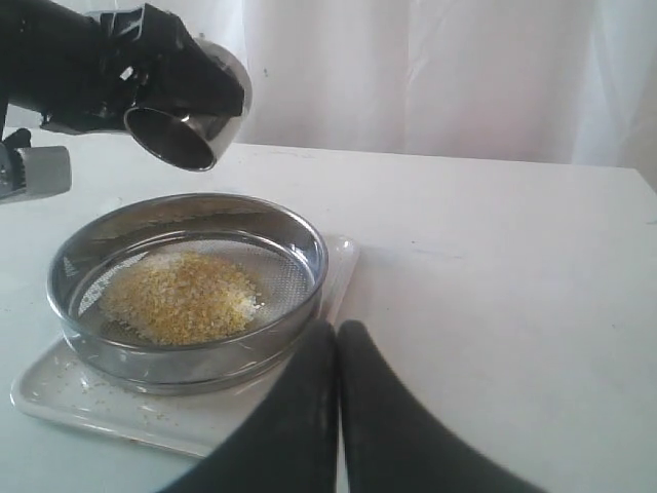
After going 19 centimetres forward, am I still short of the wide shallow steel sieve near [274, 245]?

yes

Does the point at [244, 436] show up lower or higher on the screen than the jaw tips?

lower

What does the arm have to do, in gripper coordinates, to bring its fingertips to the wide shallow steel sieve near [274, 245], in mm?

46 millimetres left / 104 millimetres down / 326 millimetres forward

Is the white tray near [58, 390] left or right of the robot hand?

left

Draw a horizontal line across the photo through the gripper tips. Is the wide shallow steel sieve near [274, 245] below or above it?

above

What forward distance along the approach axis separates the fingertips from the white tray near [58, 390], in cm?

17.9 centimetres

